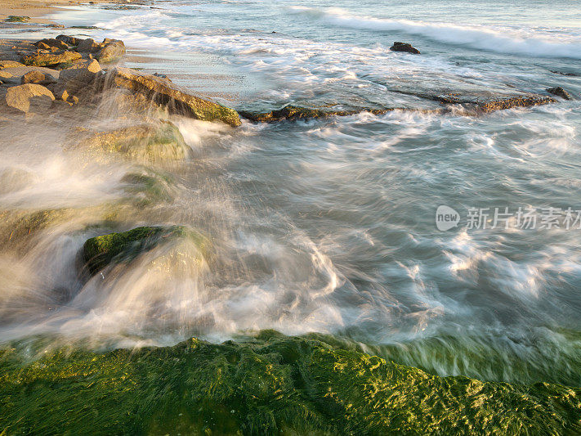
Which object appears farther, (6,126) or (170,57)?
(170,57)

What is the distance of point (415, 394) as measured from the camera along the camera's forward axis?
1977mm

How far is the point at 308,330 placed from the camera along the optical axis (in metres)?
2.88

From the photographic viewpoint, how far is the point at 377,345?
8.96ft

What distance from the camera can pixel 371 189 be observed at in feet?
17.4

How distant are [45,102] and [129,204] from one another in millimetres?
2873

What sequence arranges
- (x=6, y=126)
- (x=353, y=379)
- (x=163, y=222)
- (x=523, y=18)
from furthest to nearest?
(x=523, y=18)
(x=6, y=126)
(x=163, y=222)
(x=353, y=379)

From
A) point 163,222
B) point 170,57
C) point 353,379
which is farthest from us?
point 170,57

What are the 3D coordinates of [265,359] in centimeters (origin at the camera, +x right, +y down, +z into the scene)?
(-14, 78, 215)

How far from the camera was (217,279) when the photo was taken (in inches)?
133

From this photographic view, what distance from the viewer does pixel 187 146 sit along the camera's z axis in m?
5.83

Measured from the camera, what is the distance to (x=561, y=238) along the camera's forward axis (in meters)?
4.30

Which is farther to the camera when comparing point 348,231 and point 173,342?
point 348,231

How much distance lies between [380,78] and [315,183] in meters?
5.99

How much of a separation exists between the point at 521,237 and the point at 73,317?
433 cm

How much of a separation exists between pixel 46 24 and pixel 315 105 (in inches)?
676

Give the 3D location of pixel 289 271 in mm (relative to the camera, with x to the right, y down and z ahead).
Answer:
(-8, 500, 3633)

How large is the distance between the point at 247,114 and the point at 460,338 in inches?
219

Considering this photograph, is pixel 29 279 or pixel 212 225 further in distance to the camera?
pixel 212 225

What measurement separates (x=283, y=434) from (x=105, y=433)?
0.75 meters

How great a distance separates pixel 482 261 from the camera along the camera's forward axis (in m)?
3.90

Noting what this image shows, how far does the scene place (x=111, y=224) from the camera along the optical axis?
386 centimetres

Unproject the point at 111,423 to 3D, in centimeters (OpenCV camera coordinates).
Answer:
(-77, 88, 169)
